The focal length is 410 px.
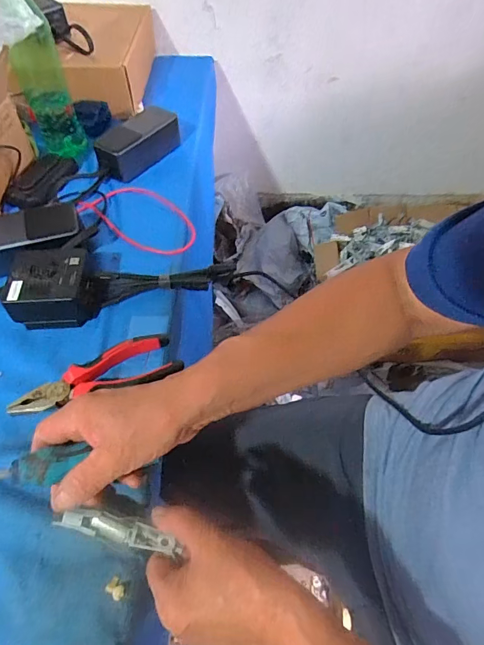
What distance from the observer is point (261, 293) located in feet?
3.603

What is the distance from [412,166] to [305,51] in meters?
0.401

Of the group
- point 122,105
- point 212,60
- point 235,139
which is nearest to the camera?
point 122,105

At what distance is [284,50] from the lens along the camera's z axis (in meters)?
0.813

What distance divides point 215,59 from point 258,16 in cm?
11.0

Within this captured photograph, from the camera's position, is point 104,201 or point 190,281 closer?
point 190,281

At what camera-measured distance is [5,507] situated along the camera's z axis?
0.330 meters

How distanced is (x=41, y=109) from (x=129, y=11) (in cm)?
32.1

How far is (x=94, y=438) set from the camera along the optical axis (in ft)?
0.968

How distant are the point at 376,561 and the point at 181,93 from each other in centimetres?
88.8

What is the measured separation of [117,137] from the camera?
55.7 cm

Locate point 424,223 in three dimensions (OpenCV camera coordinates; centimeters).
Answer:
(46.7, -25.3, 104.6)

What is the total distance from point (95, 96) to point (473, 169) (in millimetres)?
891

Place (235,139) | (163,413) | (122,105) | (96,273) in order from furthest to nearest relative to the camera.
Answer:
1. (235,139)
2. (122,105)
3. (96,273)
4. (163,413)

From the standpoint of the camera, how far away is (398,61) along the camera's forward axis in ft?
2.774

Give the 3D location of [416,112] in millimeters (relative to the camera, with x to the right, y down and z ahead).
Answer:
(399, -483, 939)

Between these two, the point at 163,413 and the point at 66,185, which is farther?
the point at 66,185

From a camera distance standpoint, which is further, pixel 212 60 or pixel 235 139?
pixel 235 139

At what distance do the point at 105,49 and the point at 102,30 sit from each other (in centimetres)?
3.9

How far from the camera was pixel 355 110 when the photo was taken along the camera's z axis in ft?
3.039

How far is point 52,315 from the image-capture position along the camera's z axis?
42.5 centimetres

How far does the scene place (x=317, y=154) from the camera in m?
1.008

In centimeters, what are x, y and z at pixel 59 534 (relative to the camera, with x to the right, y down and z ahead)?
(-14.5, 16.8, 32.5)
